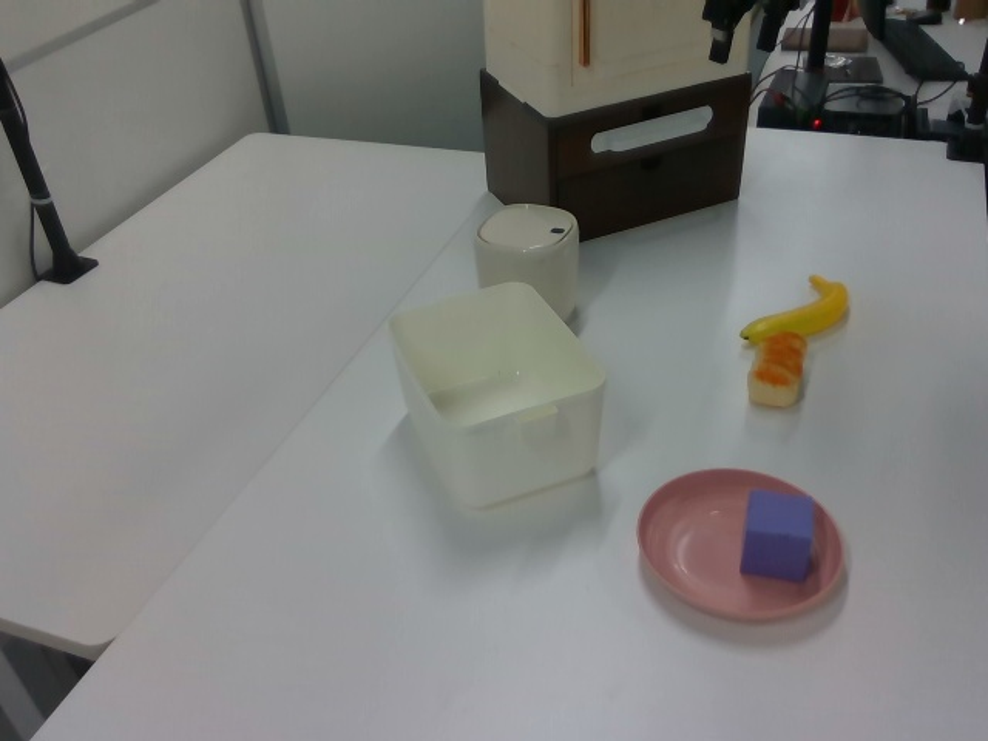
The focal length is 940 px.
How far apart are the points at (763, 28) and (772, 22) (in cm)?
1.4
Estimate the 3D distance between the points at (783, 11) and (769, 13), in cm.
1.8
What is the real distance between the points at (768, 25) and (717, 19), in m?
0.119
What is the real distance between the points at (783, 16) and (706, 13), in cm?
12.4
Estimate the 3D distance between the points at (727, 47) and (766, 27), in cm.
9.2
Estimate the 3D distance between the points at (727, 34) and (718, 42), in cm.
1.2
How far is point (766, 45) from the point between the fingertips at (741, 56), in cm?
4.4
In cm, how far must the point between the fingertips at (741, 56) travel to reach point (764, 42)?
4.4
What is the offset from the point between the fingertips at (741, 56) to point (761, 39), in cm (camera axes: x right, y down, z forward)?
2.9, -2.7, 2.2
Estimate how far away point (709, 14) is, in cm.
101.9
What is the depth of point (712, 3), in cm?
101.6
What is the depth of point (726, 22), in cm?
101.6
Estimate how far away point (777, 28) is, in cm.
109.0
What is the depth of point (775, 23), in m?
1.089
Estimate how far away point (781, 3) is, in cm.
106.0
